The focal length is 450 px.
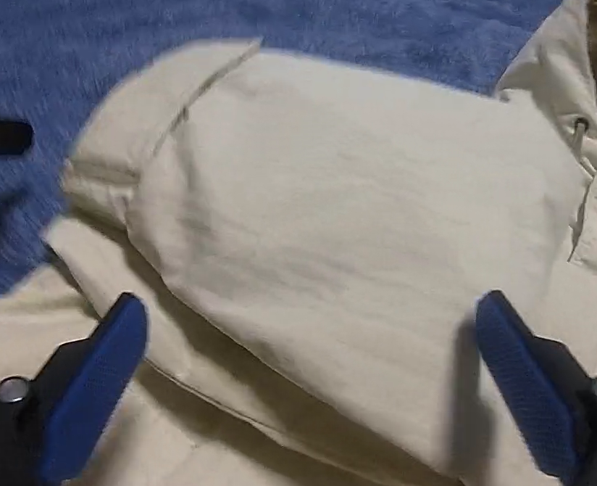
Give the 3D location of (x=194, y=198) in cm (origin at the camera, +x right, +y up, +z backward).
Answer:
(-3.6, 1.5, -15.1)

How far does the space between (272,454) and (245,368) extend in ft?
0.148

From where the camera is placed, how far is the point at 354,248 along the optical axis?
0.140 m

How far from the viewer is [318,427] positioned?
145mm

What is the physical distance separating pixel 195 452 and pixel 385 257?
0.346ft

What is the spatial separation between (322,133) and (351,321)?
0.070m

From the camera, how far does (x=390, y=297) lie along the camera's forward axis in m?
0.134

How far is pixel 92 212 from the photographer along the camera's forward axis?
0.175 m

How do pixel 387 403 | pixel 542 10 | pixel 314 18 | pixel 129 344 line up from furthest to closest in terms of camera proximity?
1. pixel 542 10
2. pixel 314 18
3. pixel 387 403
4. pixel 129 344

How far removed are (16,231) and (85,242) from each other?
0.060 metres

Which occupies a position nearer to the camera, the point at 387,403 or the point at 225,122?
the point at 387,403

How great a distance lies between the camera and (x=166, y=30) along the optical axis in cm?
35.5

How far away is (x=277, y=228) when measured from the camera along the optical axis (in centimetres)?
14.3

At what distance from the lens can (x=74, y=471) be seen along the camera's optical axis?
0.230ft

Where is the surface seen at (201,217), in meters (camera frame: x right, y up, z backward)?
(-0.033, 0.008, -0.148)

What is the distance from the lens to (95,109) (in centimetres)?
27.4

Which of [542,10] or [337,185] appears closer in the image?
[337,185]

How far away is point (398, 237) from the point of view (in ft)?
0.462

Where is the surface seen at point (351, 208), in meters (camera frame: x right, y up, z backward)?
(0.017, 0.011, -0.145)

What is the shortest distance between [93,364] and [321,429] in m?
0.086

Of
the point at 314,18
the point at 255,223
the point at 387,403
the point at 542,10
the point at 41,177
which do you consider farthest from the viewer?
the point at 542,10

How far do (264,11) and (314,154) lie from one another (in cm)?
31.6

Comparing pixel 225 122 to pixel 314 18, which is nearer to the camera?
pixel 225 122
